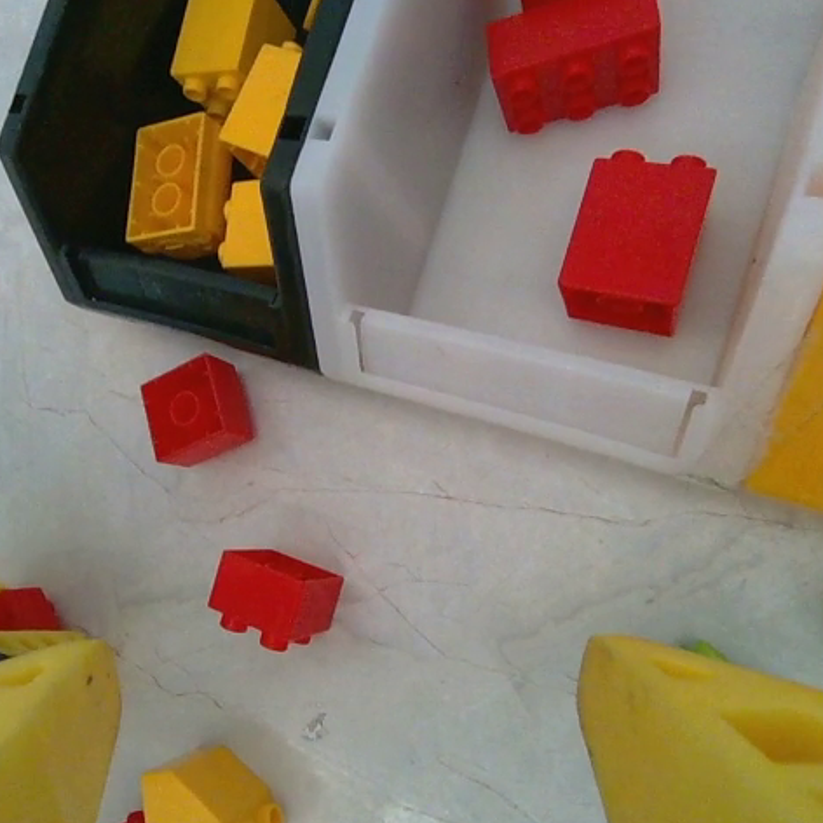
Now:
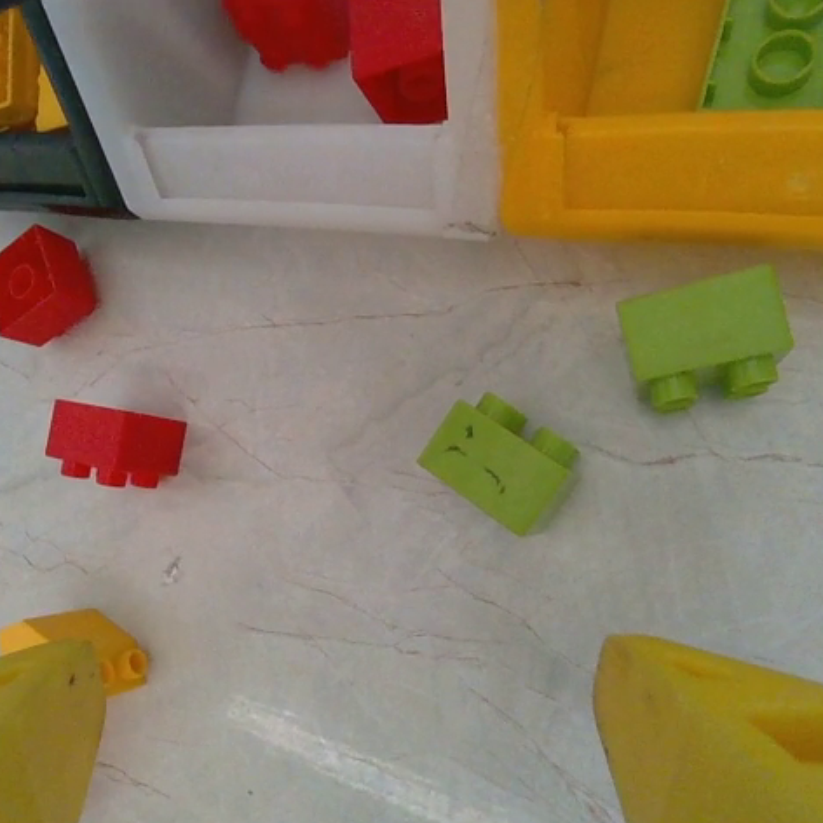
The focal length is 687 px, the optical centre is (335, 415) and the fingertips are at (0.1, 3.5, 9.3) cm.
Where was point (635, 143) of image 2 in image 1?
out of view
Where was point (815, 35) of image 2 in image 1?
out of view
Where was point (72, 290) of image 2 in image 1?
[237, 426]
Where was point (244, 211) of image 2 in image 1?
[453, 405]
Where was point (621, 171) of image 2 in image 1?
out of view
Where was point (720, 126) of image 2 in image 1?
out of view
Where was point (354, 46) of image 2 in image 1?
[569, 261]
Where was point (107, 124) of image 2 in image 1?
[321, 298]
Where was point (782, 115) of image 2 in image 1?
out of view
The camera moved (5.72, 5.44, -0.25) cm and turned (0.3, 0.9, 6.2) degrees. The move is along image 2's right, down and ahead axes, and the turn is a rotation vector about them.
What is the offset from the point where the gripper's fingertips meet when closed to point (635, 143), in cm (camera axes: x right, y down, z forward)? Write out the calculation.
Match in image 1: out of view, so can't triangulate
Depth ≈ 14.4 cm
Right of the camera = (x - centre x) * depth / focal length = (635 - 335) * 14.4 / 687 = 6.3 cm
Down from the camera = (y - centre y) * depth / focal length = (143 - 415) * 14.4 / 687 = -5.7 cm
From the fingertips = (right, down, depth) - fingertips = (6.3, -5.7, 14.4) - (0.1, 3.5, 9.3) = (6.2, -9.2, 5.1) cm
Is that point where the fingertips would close? no
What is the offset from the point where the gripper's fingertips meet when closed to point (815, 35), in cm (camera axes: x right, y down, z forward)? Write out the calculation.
Match in image 1: out of view, so can't triangulate
Depth ≈ 16.1 cm
Right of the camera ≈ 11.4 cm
Down from the camera ≈ -9.0 cm
From the fingertips = (right, down, depth) - fingertips = (11.4, -9.0, 16.1) - (0.1, 3.5, 9.3) = (11.3, -12.5, 6.8) cm
Is that point where the fingertips would close? no
